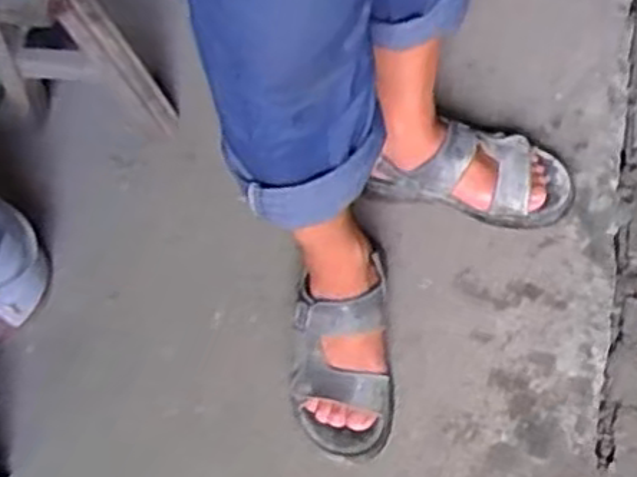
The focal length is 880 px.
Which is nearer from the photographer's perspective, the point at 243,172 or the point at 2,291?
the point at 243,172

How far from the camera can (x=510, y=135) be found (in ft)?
3.305

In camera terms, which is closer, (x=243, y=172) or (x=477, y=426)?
(x=243, y=172)

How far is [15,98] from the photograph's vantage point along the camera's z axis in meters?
1.216

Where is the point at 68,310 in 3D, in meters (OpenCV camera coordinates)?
(-0.286, 0.085, 1.060)

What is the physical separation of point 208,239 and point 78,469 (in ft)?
1.030

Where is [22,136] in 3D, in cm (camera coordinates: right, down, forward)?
(-37.7, -12.8, 121.0)

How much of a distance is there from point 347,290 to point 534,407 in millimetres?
230

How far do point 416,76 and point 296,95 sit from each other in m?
0.336

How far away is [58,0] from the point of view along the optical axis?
0.982m

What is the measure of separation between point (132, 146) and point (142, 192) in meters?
0.091

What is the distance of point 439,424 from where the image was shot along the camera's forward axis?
0.895 m

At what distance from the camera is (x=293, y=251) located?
107.2cm

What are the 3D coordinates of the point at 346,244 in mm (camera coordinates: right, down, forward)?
(28, 6, 854)

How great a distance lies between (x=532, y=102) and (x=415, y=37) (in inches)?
10.60

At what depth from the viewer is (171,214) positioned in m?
1.150

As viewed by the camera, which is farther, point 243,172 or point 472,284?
point 472,284

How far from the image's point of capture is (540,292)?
0.948 metres

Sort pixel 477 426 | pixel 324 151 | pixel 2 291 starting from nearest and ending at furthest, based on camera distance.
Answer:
1. pixel 324 151
2. pixel 477 426
3. pixel 2 291

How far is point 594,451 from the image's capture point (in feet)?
2.825

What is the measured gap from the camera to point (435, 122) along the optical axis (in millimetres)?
954

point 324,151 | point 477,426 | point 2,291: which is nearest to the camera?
point 324,151

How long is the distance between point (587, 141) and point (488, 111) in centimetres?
12.7
